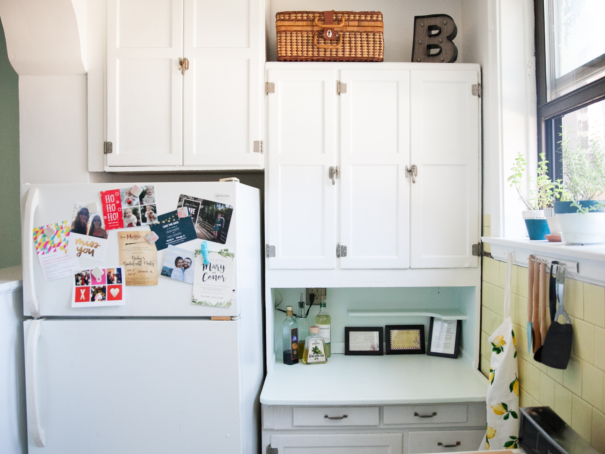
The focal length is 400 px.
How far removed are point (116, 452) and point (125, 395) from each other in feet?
0.75

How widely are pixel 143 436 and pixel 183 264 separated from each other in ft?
2.28

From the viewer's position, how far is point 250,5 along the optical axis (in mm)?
1901

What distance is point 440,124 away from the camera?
1942mm

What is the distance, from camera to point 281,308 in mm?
2304

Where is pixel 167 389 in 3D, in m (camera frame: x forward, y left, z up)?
(1.60, 0.52, -0.64)

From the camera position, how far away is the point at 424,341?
2.26 m

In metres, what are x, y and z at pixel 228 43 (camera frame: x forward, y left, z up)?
(1.91, 0.35, 0.87)

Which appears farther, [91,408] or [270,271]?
[270,271]

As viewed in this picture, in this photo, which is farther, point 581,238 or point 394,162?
point 394,162

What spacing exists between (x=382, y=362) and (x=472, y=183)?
1053 mm

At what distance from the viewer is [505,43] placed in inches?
69.8

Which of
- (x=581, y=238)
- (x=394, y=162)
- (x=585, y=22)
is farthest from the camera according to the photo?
(x=394, y=162)

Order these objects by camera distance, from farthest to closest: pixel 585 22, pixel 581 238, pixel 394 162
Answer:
pixel 394 162 > pixel 585 22 > pixel 581 238

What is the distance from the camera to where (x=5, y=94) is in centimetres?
244

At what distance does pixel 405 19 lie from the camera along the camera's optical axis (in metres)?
2.23

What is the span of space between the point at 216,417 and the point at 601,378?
1333 millimetres

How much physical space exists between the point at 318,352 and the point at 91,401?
1.04 m

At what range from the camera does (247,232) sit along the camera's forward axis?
5.83 ft

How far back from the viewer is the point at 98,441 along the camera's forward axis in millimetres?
1623

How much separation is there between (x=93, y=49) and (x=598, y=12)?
2.15 meters

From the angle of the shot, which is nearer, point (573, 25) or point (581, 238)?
point (581, 238)

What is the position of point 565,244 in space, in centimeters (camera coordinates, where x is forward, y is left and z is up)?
(123, -85, -6)
